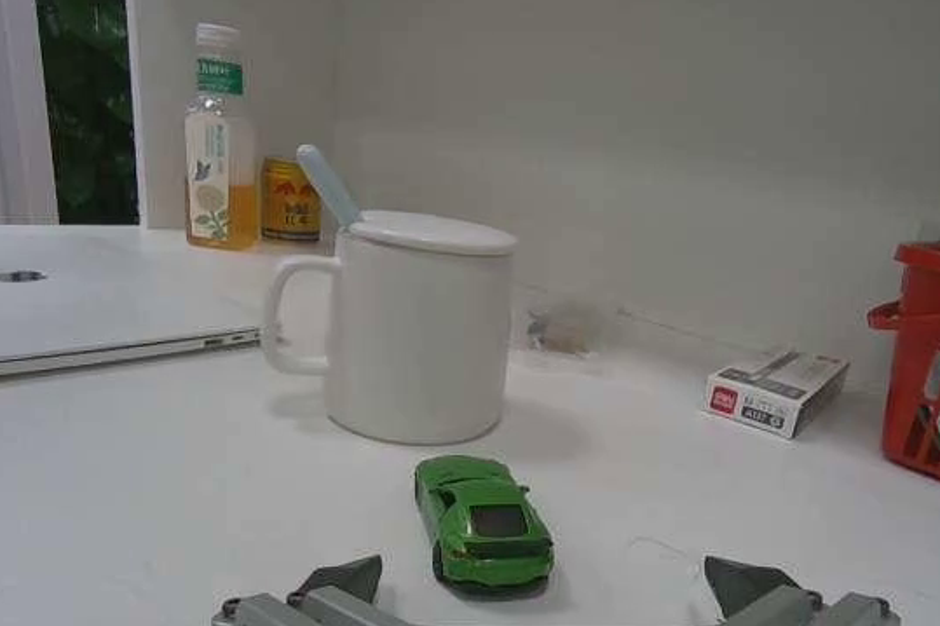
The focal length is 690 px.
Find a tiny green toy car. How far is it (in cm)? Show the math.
Pixel: (490, 543)
Endpoints: (430, 534), (531, 509)
Size in pixels = sqrt((531 - 430)^2 + (534 - 509)^2) = 104 px
Actual size ≈ 3.5 cm
Depth = focal length * actual size / size in pixels = 690 * 3.5 / 104 = 23.2 cm
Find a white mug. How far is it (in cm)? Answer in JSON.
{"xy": [412, 365], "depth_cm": 30.7}
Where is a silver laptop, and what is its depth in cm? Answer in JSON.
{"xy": [75, 299], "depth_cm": 43.5}
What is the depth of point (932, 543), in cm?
29.9
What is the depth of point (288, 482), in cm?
27.3
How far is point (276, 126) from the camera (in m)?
0.81
